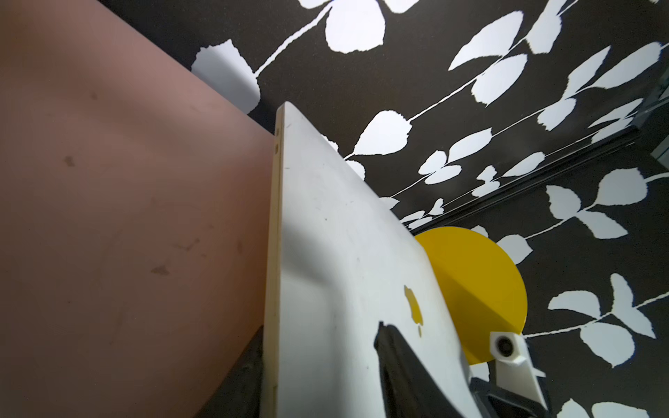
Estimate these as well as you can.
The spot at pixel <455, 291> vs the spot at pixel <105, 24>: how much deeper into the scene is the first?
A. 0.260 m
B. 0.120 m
A. 0.260 m
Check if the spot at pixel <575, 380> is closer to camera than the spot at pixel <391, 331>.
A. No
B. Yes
A. No
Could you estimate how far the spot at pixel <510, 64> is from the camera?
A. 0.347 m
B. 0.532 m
A. 0.347 m
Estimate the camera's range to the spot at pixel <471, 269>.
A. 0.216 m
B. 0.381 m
B. 0.381 m
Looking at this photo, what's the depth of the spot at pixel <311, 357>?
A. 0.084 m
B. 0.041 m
A. 0.084 m
